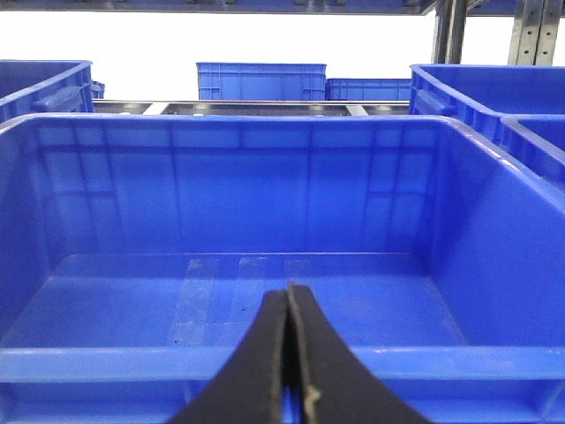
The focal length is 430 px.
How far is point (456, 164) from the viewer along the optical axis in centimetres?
40.2

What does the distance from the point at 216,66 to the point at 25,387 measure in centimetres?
133.4

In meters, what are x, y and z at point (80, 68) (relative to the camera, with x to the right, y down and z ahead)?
(-0.306, -0.205, 0.674)

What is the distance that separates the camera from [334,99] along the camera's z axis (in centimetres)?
173.1

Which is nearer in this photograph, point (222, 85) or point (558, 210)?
point (558, 210)

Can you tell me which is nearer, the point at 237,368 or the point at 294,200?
the point at 237,368

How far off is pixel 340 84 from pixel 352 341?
1.462 m

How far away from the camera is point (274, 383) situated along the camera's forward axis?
0.072m

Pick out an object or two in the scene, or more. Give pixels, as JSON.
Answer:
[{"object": "bare blue ribbed crate", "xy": [219, 362]}]

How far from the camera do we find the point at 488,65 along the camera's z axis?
2.354ft

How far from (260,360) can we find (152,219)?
16.31 inches

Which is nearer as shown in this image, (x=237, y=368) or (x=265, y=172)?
(x=237, y=368)

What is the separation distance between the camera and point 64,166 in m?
0.442

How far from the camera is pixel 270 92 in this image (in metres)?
1.434

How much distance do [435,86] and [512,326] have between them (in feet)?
1.270

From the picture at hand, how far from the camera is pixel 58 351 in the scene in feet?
0.535

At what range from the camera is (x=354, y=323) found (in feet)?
1.310

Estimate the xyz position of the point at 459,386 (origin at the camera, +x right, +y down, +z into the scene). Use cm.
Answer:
(7.0, 7.2, 17.1)
